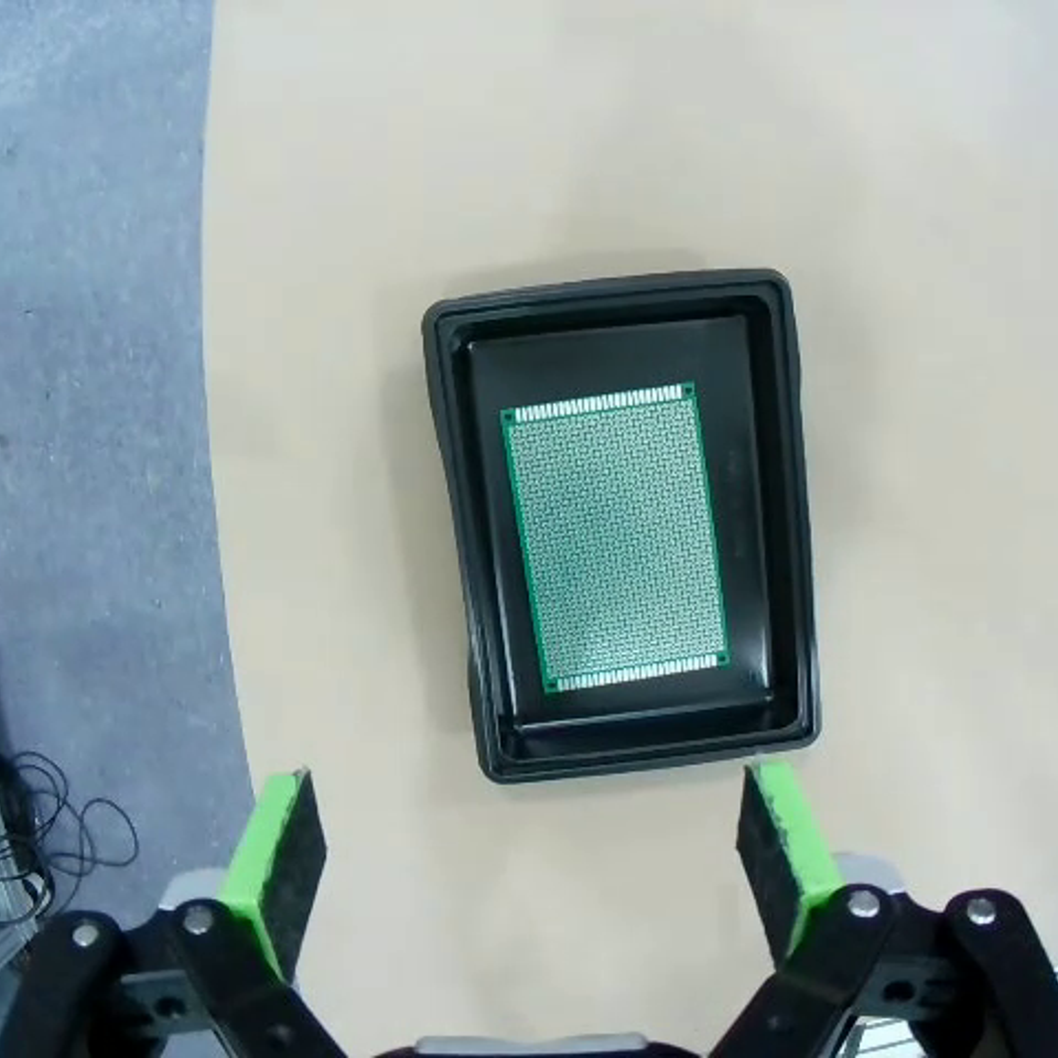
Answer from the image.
Prompt: Would a small pan to the right move the black tray near <708, 329> closer to the edge of the picture? Answer in JSON.
Response: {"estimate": "no"}

Prompt: Tapping the black tray near <708, 329> on its left edge sends it which way, toward the centre or away from the centre of the image? Answer in JSON.
Response: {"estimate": "away from the centre"}

